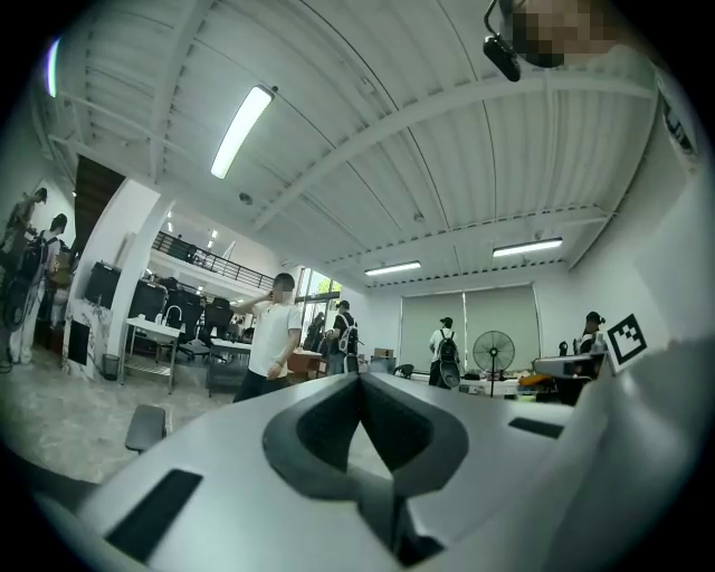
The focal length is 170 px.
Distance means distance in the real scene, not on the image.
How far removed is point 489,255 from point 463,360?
2.765m

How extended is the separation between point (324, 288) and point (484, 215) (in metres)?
5.832

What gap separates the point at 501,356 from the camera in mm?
2627

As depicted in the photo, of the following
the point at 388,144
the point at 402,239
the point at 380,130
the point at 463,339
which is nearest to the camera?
the point at 380,130

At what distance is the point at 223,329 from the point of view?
2671 millimetres

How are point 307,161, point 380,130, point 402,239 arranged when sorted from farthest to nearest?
point 402,239 → point 307,161 → point 380,130

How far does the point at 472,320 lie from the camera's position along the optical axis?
404.2 centimetres

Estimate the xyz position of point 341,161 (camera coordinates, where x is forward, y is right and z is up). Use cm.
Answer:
(157.9, -19.1, 135.8)

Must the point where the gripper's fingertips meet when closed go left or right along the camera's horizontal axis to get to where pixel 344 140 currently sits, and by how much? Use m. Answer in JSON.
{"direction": "left", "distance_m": 0.166}

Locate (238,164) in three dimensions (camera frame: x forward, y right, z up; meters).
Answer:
(1.772, -1.693, 1.722)

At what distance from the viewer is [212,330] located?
257.9cm

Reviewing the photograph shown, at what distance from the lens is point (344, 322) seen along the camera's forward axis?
9.014ft

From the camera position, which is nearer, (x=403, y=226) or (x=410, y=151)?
(x=410, y=151)

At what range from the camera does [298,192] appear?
2.034m

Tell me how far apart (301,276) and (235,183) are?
217.52 inches

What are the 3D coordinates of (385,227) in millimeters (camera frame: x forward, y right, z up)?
(2884, 478, 1057)

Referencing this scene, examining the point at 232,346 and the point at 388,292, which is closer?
the point at 232,346

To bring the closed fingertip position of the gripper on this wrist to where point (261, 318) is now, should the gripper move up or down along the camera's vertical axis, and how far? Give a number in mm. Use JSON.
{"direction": "down", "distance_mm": 228}

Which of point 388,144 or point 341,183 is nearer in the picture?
point 388,144

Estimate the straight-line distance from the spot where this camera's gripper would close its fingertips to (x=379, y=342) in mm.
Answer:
5643

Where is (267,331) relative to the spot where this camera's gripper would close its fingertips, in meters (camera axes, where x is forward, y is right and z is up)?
(1.185, -0.773, -0.319)

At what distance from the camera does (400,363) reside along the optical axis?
488.8 centimetres

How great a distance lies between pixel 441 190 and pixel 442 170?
0.318 m

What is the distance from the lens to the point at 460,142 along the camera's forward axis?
4.300ft

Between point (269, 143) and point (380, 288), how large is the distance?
4.991 metres

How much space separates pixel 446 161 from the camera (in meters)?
1.570

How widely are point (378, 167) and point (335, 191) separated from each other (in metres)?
0.723
